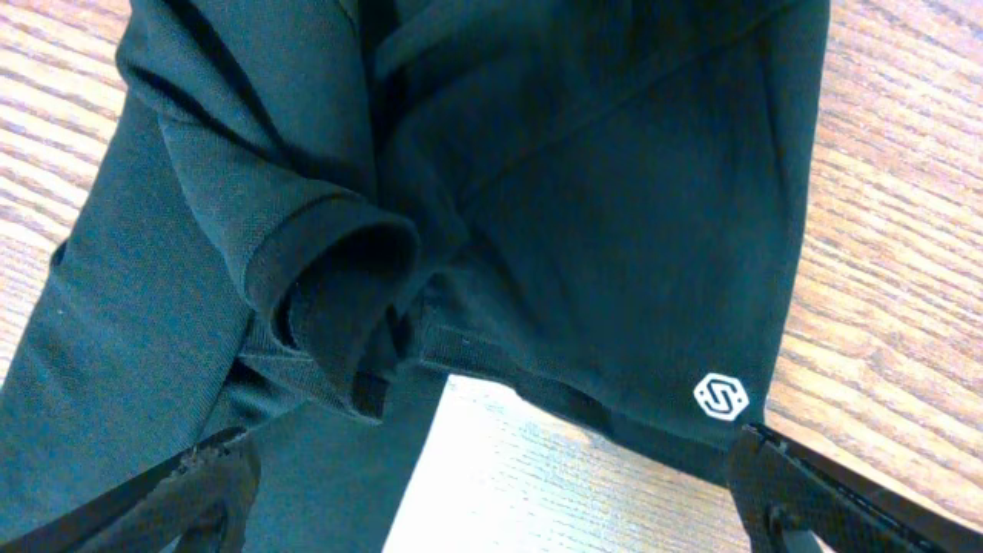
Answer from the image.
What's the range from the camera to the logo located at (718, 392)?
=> About 18.9 centimetres from the camera.
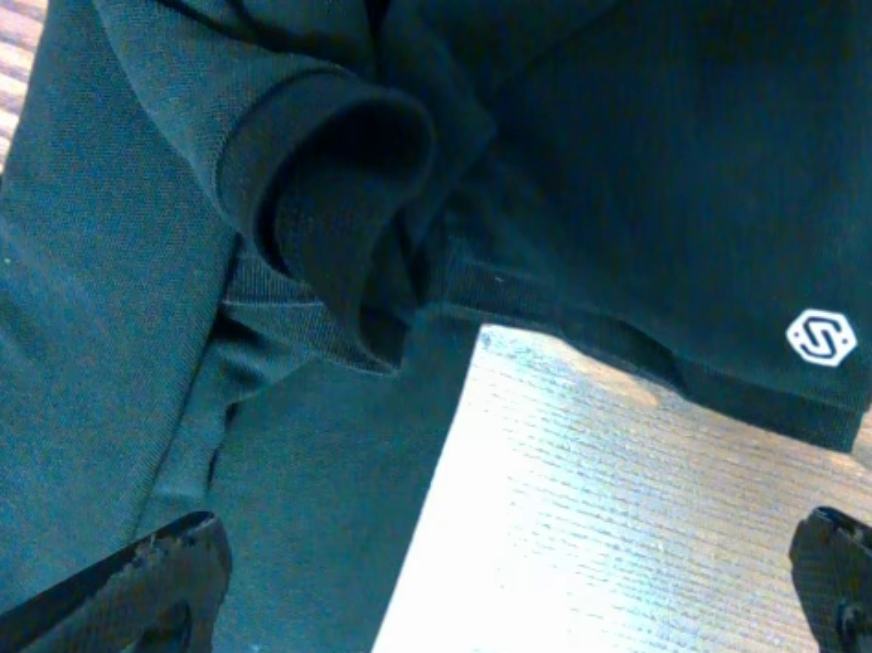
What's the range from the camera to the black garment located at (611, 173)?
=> About 17.1 centimetres from the camera.
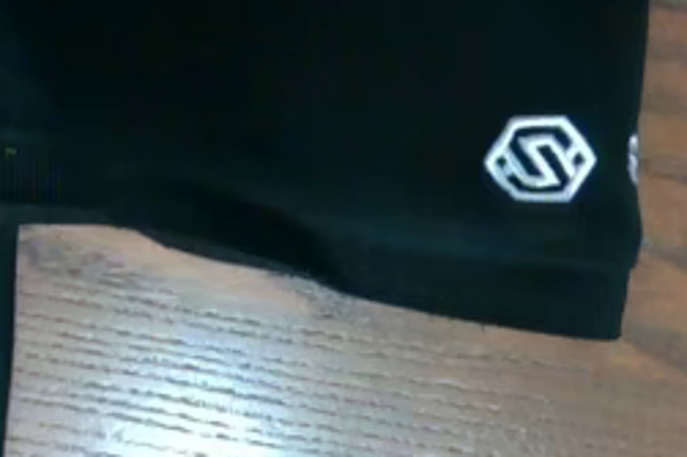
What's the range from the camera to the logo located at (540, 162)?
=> About 16.6 centimetres from the camera.
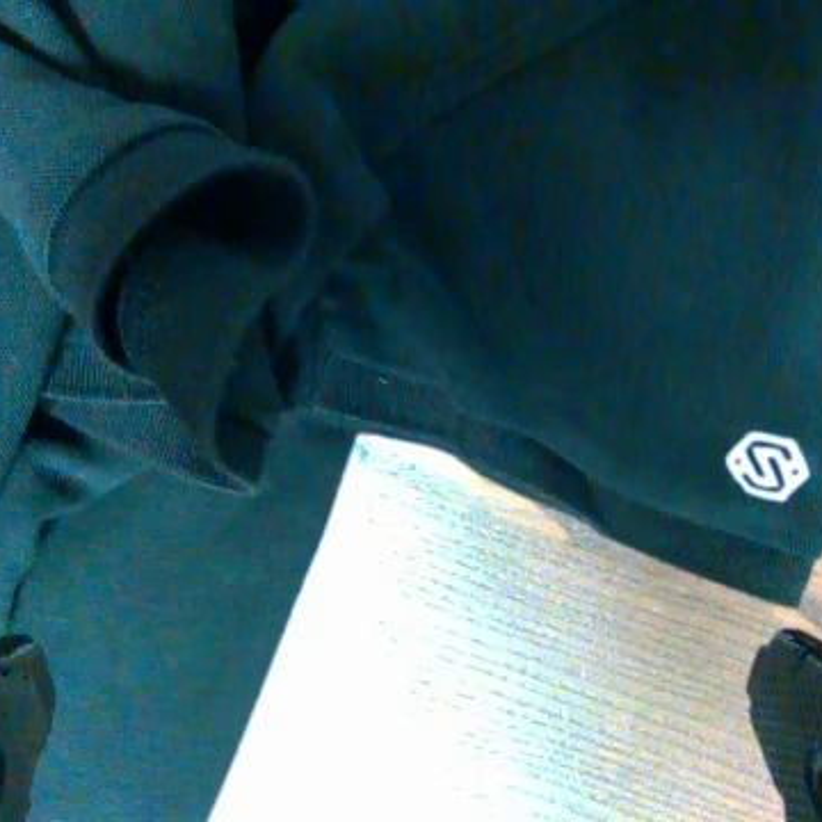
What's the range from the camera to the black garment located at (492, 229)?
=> About 17.5 centimetres from the camera.
